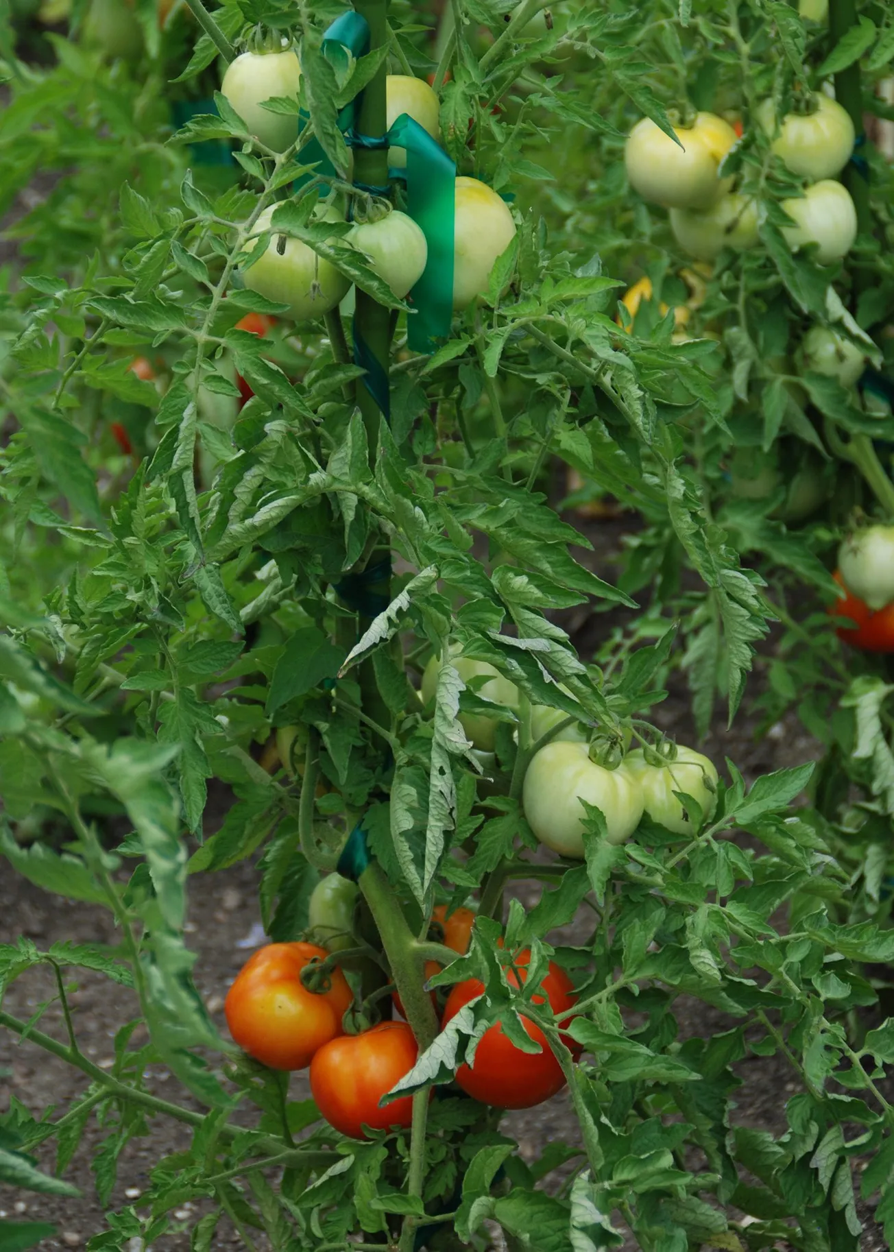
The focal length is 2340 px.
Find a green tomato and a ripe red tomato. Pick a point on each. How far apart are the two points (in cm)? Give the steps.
Green tomato: at (477, 238), depth ≈ 119.2 cm
Ripe red tomato: at (504, 1057), depth ≈ 121.7 cm
Difference in the image plane ≈ 42.2 cm
Depth difference = 121.7 - 119.2 = 2.5 cm
Straight-line distance = sqrt(difference in the image plane^2 + depth difference^2) = sqrt(42.2^2 + 2.5^2) = 42.3 cm
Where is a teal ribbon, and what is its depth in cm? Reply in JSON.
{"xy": [433, 228], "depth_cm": 118.4}
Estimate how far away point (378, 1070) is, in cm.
124.8
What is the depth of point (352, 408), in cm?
122.5
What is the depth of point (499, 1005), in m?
1.113
